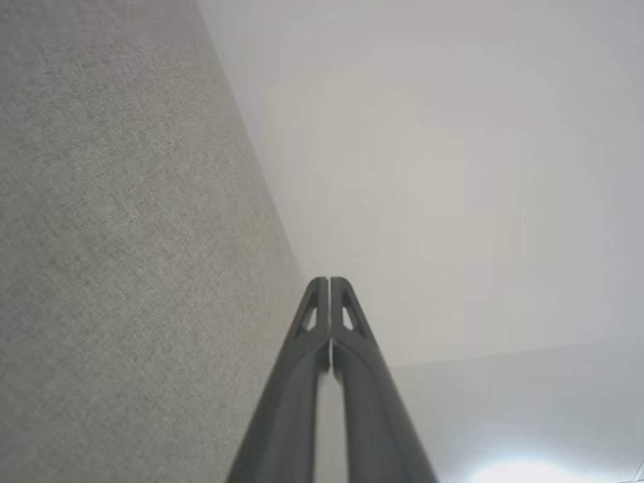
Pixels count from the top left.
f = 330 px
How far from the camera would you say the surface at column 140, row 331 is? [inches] The surface at column 140, row 331 sits about 7.4in away.
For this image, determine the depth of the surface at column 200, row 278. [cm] About 24.2cm from the camera.
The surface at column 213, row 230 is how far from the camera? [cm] Estimated at 26.7cm.
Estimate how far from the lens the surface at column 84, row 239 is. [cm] Roughly 16.5cm.
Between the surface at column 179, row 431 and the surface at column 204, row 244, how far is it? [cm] About 12.3cm, straight-line.
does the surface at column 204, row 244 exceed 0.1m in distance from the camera Yes.
